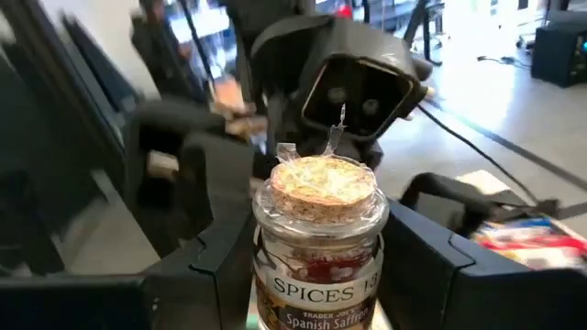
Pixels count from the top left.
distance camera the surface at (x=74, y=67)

I'd say 396 mm.

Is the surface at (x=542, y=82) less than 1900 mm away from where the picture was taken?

No.

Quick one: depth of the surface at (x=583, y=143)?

About 1960 mm from the camera.

